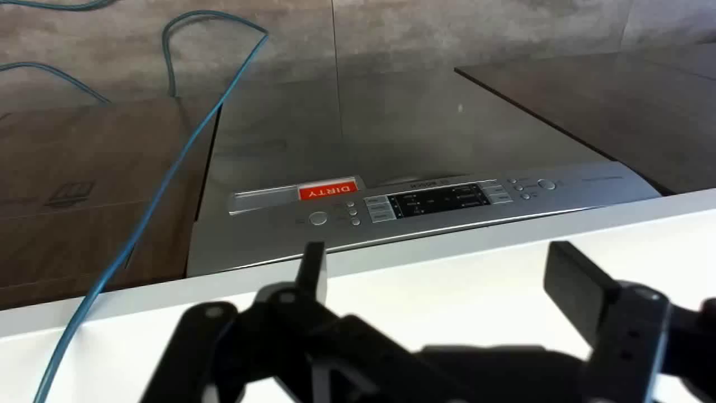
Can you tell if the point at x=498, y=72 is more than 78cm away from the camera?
yes
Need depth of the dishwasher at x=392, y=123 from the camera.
approximately 76.4cm
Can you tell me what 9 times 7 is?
It's 63
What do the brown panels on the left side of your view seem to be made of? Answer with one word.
Wood
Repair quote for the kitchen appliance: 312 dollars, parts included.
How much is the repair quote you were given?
312 dollars
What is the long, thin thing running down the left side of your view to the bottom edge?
It is a blue cable.
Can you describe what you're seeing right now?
I see a stainless steel dishwasher with a control panel and a red sign reading DIRTY, set between brown panels, with a white surface and my black gripper in front.
